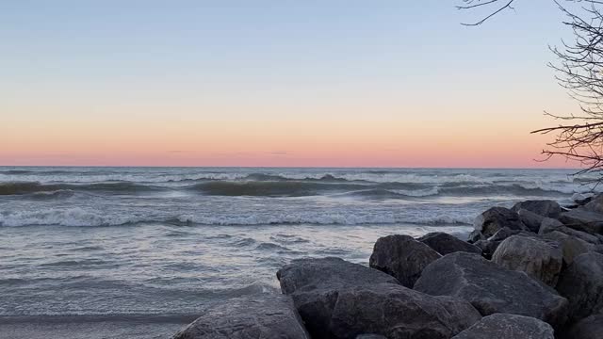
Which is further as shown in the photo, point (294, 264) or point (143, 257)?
point (143, 257)

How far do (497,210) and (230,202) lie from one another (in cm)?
1395

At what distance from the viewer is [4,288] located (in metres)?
6.82

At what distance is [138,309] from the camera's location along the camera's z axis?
5918 millimetres

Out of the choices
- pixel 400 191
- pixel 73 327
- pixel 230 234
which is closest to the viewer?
pixel 73 327

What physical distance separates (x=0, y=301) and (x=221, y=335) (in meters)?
4.34

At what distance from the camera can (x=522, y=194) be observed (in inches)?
1193

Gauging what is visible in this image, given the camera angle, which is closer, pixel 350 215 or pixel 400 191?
pixel 350 215

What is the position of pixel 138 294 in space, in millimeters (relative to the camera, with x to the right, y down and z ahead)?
(-2039, 1557, 6562)

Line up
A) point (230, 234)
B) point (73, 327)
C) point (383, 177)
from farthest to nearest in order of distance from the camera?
point (383, 177) > point (230, 234) > point (73, 327)

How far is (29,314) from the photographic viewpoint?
577 centimetres

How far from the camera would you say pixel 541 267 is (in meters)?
4.96

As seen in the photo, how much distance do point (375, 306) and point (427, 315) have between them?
0.37m

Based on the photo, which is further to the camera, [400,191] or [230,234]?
[400,191]

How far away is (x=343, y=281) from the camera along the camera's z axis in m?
4.89

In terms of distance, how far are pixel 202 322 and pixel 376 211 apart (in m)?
14.5

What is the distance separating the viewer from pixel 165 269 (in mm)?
7922

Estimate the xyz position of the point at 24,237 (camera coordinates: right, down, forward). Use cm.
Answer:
(-594, 147, 1130)

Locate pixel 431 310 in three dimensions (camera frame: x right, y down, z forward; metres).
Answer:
(0.91, 0.99, 3.71)

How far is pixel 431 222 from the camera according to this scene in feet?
51.8

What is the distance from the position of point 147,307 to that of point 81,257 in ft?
11.6

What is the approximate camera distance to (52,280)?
719cm

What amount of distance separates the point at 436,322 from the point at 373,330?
1.46 ft
